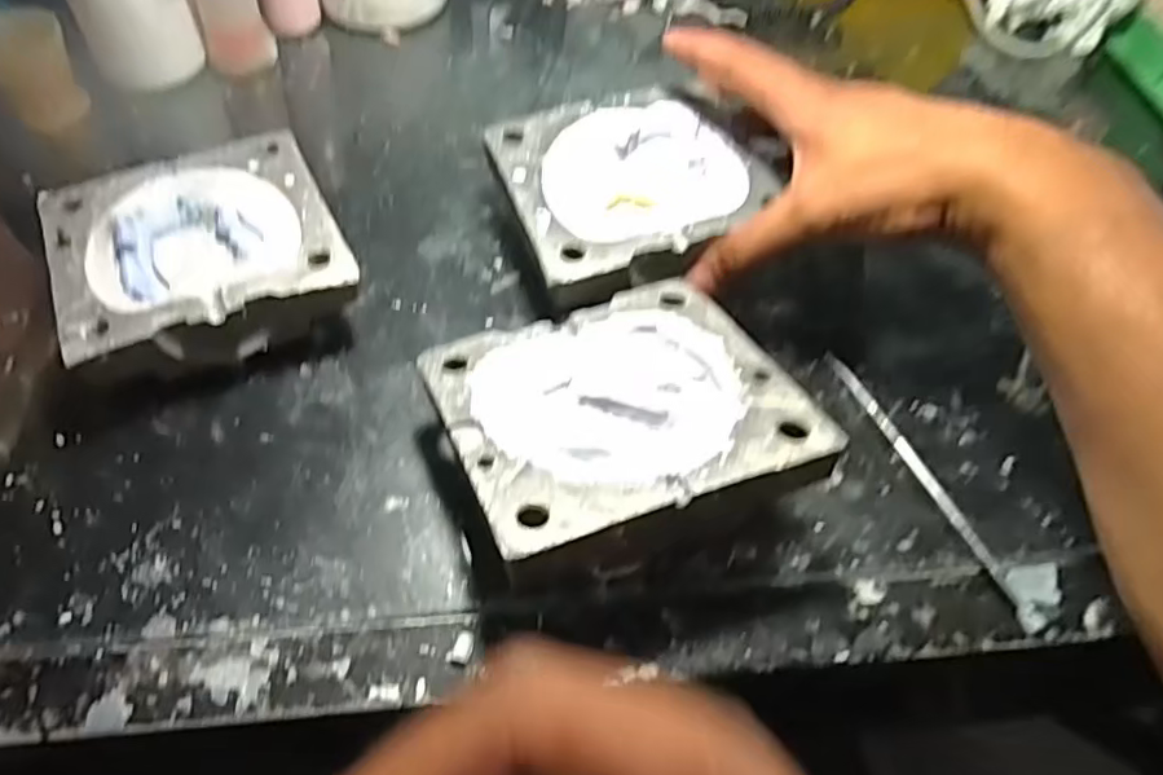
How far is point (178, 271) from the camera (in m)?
0.335
